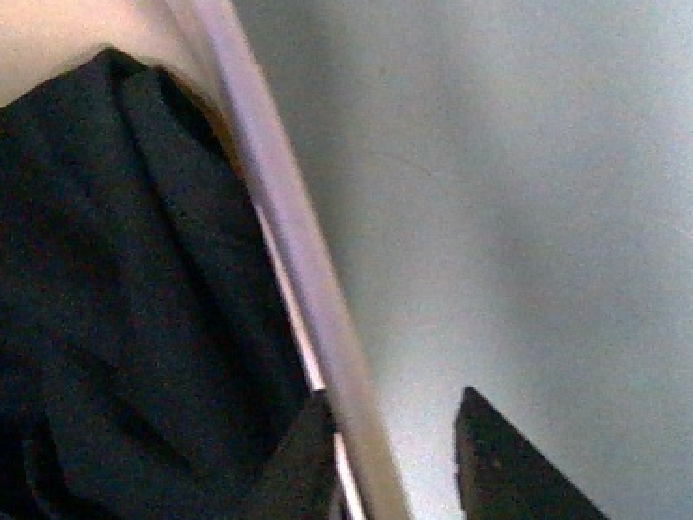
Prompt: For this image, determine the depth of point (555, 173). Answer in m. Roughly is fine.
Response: 0.29 m

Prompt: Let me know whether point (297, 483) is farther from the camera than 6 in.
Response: no

